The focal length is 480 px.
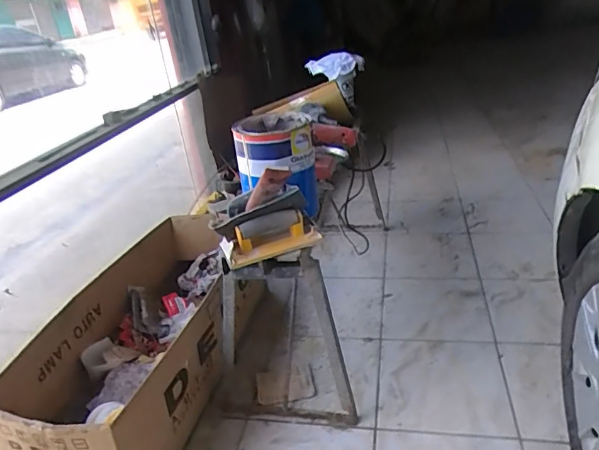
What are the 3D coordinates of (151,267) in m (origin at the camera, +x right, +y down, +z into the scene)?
(-0.457, 0.131, 1.477)

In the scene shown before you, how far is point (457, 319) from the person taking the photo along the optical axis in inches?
53.91

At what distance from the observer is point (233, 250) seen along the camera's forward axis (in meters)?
0.876

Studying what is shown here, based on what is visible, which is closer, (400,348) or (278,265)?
(278,265)

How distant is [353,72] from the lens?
1.569m

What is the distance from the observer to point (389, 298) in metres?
1.494

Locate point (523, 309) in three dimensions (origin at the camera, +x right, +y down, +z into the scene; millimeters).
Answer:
(649, 243, 1386)

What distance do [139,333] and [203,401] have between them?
0.910 feet

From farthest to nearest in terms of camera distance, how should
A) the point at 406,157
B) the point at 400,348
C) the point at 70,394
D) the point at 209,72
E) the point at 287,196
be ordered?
the point at 406,157 > the point at 209,72 > the point at 400,348 > the point at 70,394 > the point at 287,196

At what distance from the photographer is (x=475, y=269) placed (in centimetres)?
157.3

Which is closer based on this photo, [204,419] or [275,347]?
[204,419]

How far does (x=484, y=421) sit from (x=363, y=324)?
1.456 ft

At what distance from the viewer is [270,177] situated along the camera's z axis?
2.674ft

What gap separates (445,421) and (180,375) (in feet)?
1.960

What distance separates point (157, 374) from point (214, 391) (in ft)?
1.003

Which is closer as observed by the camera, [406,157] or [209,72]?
[209,72]

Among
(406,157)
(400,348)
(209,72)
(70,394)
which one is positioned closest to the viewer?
(70,394)

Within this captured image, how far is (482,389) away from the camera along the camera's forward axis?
114.0 centimetres

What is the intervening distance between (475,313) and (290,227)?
2.435 feet

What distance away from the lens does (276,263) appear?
3.053 ft

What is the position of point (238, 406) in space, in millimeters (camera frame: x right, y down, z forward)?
(-150, 447, 1179)

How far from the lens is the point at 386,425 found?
1.080 meters

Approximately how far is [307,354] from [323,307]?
1.316ft
